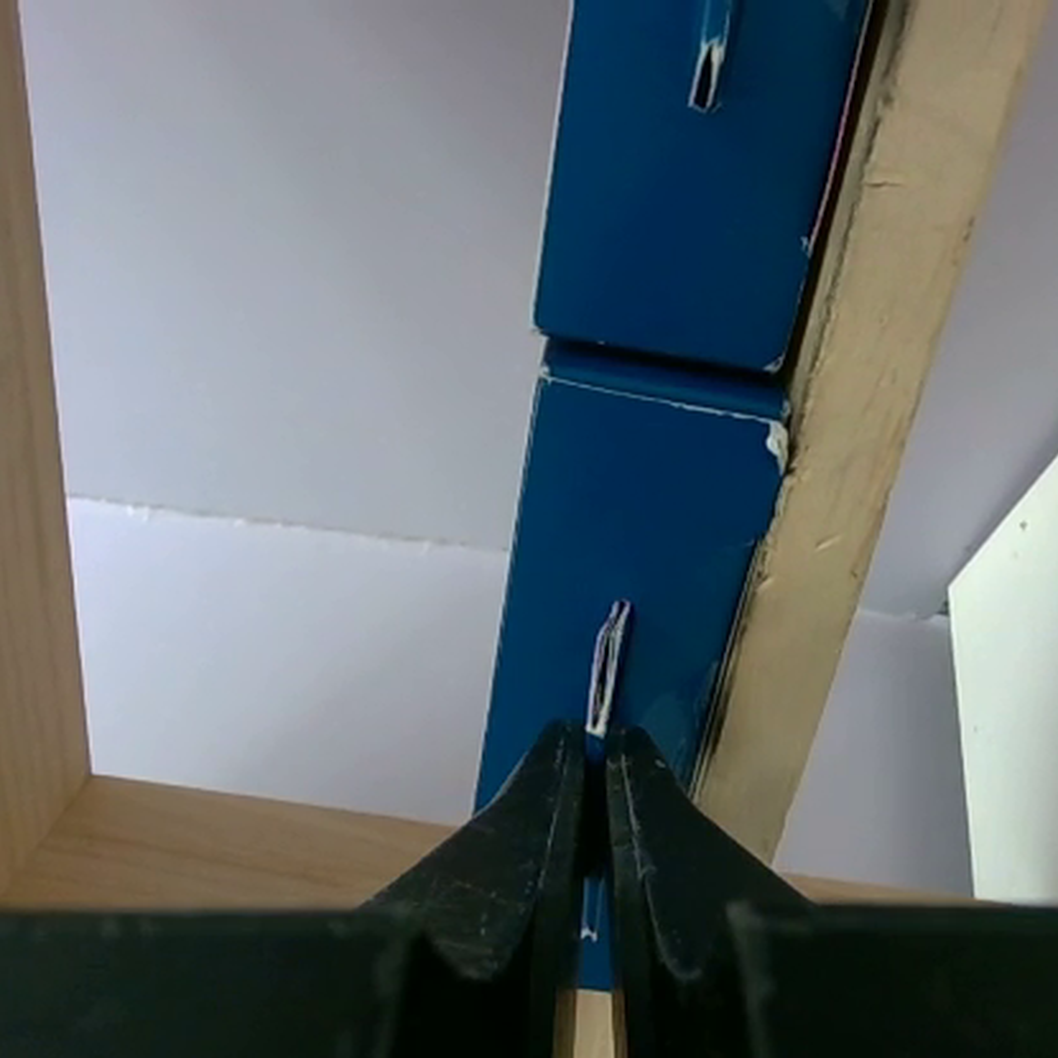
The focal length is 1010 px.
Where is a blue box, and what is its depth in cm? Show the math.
Location: (702, 108)
Endpoints: (555, 149), (825, 188)
Apparent size = √((825 − 555)² + (188 − 149)²) = 273 px
Real size ≈ 3.2 cm
Depth = focal length × real size ÷ apparent size = 1010 × 3.2 ÷ 273 = 11.8 cm
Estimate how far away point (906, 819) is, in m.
0.57
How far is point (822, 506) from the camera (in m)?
0.13
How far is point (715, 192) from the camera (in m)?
0.12
